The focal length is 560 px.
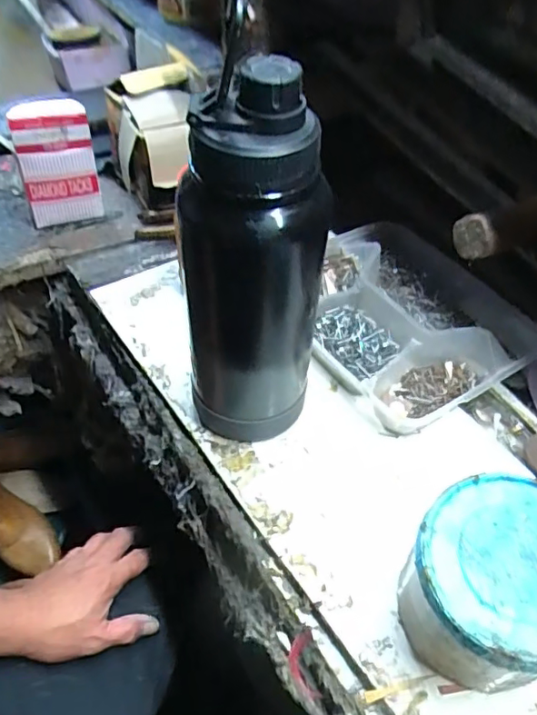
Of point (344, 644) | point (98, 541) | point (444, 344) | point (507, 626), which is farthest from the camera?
point (98, 541)

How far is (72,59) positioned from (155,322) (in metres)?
0.501

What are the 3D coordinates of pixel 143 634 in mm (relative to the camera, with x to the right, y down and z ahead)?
(-119, 262, 518)

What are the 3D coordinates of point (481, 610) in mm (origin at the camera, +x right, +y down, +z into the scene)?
(109, 129, 277)

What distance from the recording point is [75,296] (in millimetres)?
584

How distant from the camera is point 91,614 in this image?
485 mm

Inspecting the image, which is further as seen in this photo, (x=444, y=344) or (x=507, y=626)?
(x=444, y=344)

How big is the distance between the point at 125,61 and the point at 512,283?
1.938 feet

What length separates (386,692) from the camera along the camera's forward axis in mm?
317

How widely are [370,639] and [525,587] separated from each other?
10.6 cm

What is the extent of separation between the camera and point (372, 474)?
1.382 feet

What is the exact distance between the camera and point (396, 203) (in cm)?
73.6

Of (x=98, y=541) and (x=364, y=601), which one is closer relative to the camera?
(x=364, y=601)

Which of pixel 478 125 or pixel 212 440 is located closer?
pixel 212 440

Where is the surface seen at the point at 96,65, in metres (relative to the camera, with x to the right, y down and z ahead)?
(-0.237, -0.402, 0.810)

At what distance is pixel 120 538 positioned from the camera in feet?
1.838

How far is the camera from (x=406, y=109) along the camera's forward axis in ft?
2.174

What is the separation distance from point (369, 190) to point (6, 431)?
2.201ft

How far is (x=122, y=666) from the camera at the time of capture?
50.8 centimetres

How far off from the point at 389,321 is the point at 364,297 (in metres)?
0.033

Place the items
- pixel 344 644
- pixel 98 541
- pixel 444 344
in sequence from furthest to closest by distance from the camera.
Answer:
pixel 98 541 > pixel 444 344 > pixel 344 644

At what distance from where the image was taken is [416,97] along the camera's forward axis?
65.7cm

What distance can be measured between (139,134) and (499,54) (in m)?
0.453
